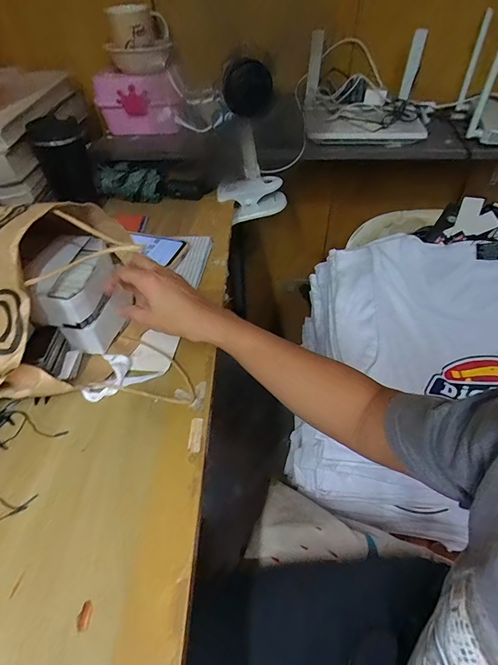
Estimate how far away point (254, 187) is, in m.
0.617
